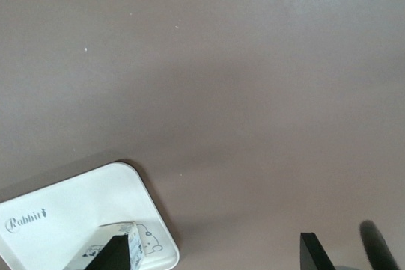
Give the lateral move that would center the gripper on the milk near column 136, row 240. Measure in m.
Maybe 0.15m to the left.
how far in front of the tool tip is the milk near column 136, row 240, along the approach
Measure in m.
0.31m ahead.
